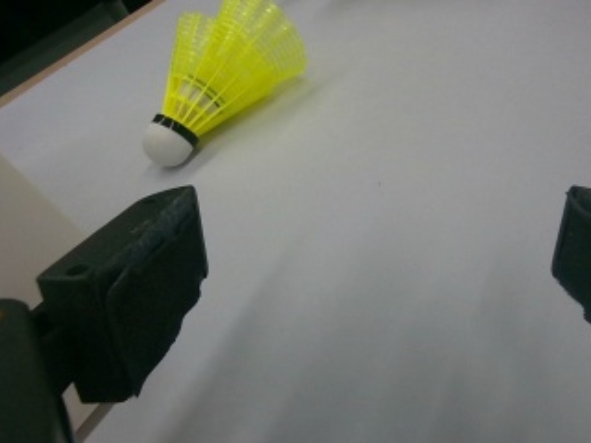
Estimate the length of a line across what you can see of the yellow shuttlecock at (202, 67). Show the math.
Actual size: about 5.5 cm
Opposite edges: (177, 33), (237, 112)
Size in the image = sqrt((237 - 177)^2 + (112 - 33)^2) = 99 px
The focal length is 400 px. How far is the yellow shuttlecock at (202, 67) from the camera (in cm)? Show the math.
Distance = focal length * actual size / size in the image = 400 * 5.5 / 99 = 22.2 cm
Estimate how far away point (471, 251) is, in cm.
15.6
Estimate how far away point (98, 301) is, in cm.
6.4
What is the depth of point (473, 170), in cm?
18.4
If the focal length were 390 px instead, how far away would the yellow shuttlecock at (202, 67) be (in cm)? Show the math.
Distance = focal length * actual size / size in the image = 390 * 5.5 / 99 = 21.7 cm
